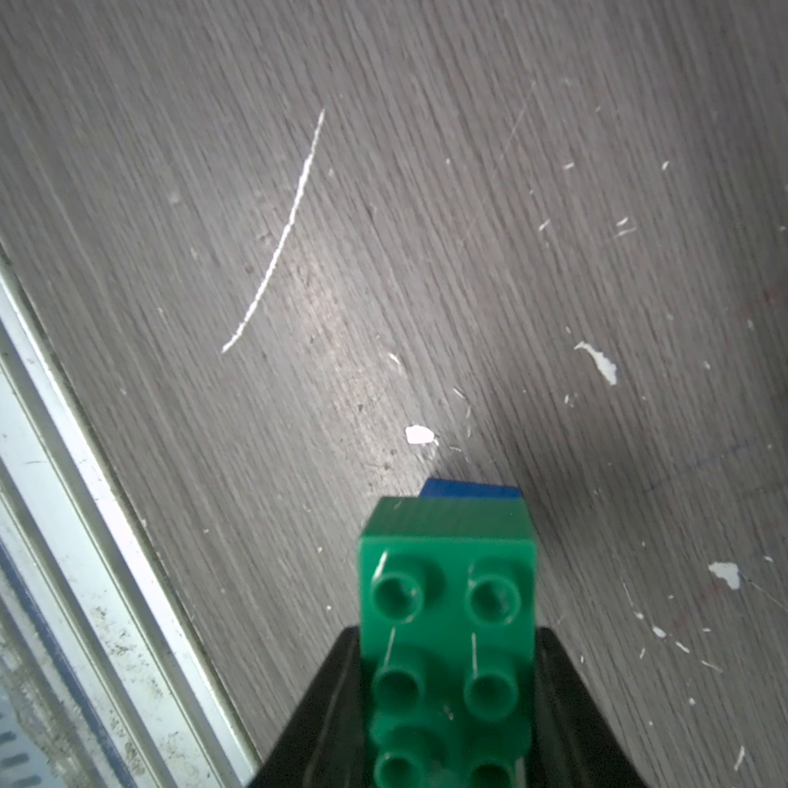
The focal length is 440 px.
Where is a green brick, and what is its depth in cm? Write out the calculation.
Location: (446, 562)
Edges: (361, 642), (534, 642)
Size in pixels = 534 - 361 = 173 px
Real size ≈ 3.0 cm
Depth = focal length * real size / size in pixels = 440 * 3.0 / 173 = 7.6 cm
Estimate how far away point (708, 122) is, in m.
0.119
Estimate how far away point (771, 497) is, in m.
0.133
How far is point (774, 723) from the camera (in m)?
0.145
